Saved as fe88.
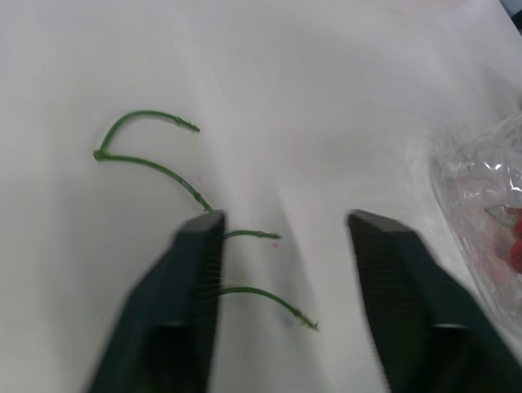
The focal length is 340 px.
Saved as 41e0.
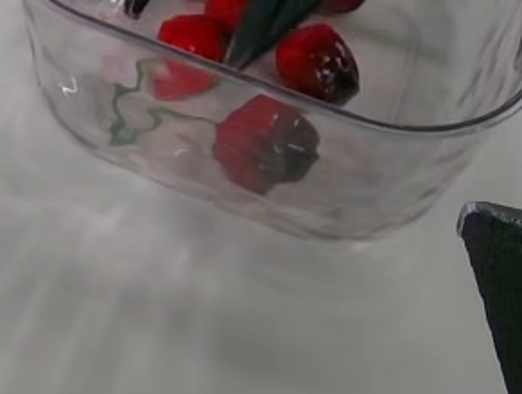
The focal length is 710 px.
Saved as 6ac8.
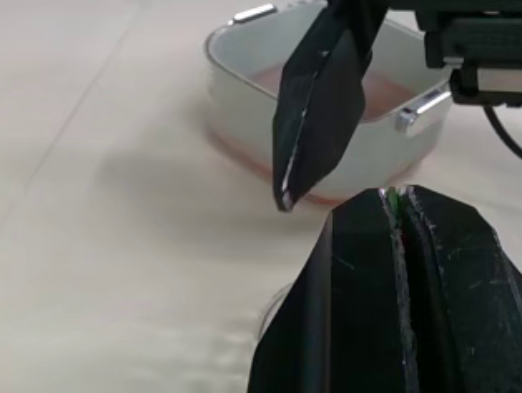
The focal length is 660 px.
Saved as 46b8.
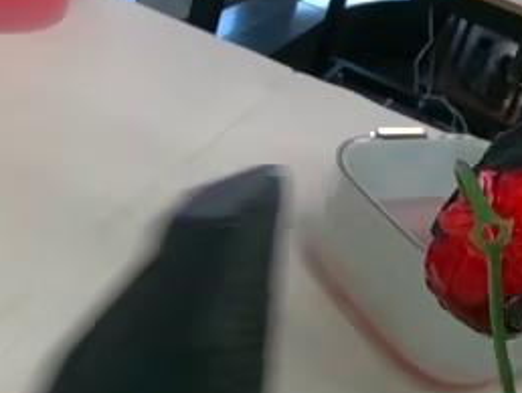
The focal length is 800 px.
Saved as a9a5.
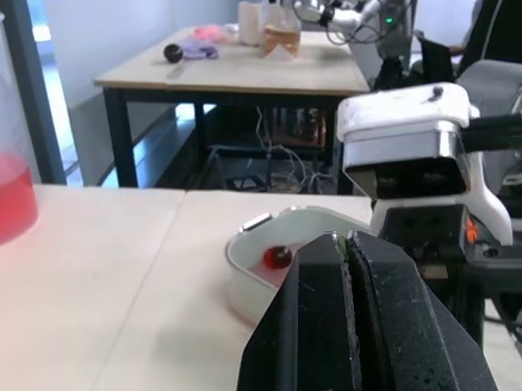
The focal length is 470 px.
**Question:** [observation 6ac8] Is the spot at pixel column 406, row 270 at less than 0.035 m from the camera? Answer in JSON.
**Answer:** {"answer": false}

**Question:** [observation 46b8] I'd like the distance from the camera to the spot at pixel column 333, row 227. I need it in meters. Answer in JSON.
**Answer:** {"answer_m": 0.440}

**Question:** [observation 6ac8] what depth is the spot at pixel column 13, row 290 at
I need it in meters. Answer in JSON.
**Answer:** {"answer_m": 0.367}

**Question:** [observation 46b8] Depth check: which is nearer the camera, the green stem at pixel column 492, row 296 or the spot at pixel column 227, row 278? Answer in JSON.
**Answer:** {"answer": "spot at pixel column 227, row 278"}

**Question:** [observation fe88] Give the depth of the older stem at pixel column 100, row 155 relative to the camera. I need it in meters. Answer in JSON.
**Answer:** {"answer_m": 0.116}

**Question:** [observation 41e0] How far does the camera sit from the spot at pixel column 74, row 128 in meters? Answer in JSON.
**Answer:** {"answer_m": 0.237}

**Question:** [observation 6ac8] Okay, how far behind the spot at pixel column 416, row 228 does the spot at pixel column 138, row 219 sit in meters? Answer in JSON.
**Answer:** {"answer_m": 0.336}

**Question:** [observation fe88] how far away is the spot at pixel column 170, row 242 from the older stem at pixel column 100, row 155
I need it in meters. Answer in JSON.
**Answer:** {"answer_m": 0.060}

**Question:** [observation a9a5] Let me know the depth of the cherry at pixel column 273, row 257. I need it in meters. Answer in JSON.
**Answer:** {"answer_m": 0.496}

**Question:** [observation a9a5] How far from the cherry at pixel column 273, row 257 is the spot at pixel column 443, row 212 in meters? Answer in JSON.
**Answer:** {"answer_m": 0.324}

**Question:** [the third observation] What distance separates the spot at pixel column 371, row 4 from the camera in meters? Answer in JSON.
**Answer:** {"answer_m": 0.174}

